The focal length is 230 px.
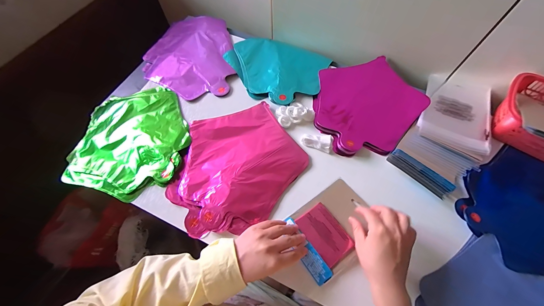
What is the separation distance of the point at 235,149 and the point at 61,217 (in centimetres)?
84.4

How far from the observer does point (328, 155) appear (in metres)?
0.470

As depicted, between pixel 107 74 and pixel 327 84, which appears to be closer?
pixel 327 84

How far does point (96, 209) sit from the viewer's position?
924 mm

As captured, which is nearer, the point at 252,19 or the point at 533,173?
the point at 533,173

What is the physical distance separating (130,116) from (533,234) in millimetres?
825

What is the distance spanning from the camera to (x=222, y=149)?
47.4 centimetres

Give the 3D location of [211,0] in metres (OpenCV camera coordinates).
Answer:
(-0.272, -0.693, 1.048)

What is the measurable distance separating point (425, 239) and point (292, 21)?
57.3 cm

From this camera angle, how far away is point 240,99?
0.531 metres

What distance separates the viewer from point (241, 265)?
13.08 inches

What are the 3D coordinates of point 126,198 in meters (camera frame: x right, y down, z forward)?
(-0.279, 0.087, 0.445)

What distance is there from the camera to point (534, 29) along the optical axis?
47.2cm

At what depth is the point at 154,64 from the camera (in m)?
0.607

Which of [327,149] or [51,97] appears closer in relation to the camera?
[327,149]

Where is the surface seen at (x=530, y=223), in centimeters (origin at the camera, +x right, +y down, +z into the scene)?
(46.8, 12.8, 41.9)

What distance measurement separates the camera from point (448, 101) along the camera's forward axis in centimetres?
51.4

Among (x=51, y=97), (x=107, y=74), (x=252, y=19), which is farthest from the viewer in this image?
(x=252, y=19)

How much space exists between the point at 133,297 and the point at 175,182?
0.191m

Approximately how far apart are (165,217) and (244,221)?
14.8cm

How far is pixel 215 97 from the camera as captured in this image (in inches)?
21.36

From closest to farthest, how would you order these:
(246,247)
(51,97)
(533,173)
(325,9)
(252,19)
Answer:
1. (246,247)
2. (533,173)
3. (325,9)
4. (51,97)
5. (252,19)

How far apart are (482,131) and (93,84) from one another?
1035 mm
